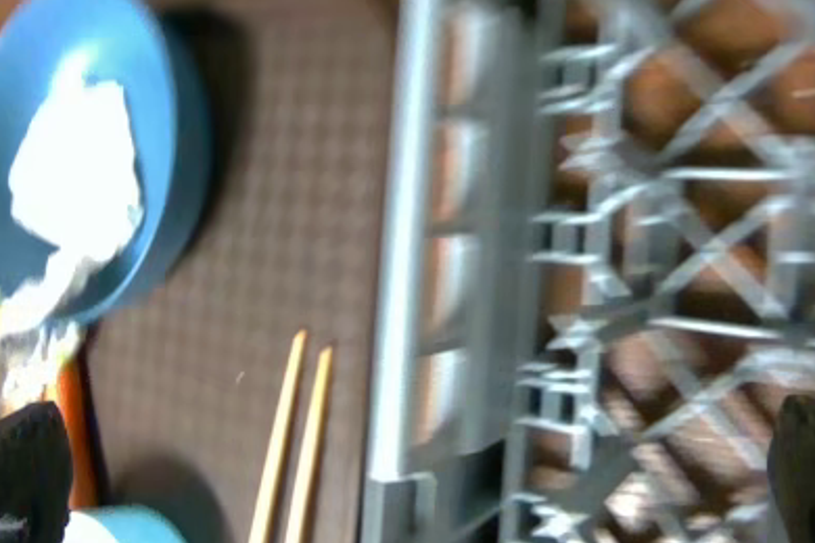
Prompt: Would an arrow drawn from the gripper pointing away from the chopstick at pixel (295, 529) aim to the left or right?
Response: right

Prompt: If a conveyor moved the chopstick at pixel (295, 529) sideways until it reached the gripper, would it carry the chopstick at pixel (295, 529) right or left in the camera image?
Response: right

